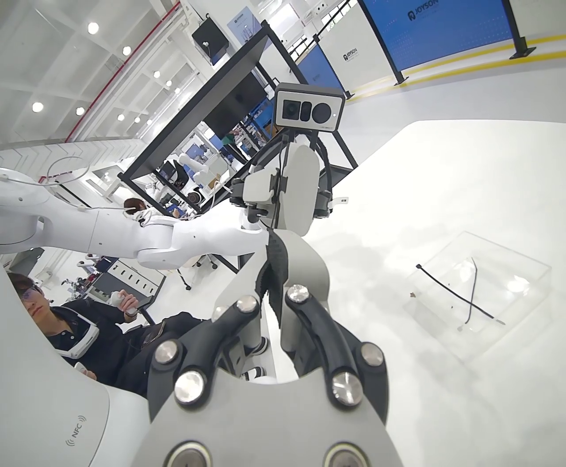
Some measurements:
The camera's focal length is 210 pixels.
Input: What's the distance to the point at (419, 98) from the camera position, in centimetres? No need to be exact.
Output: 182 centimetres
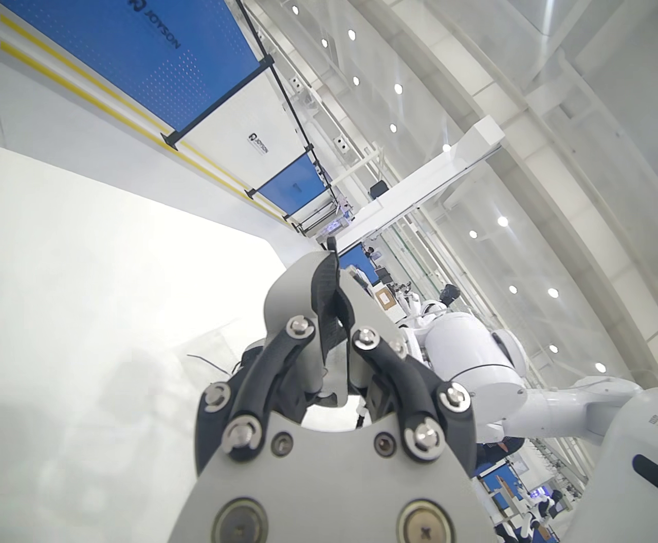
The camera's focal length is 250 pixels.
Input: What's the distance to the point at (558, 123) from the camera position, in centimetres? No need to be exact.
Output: 287 centimetres
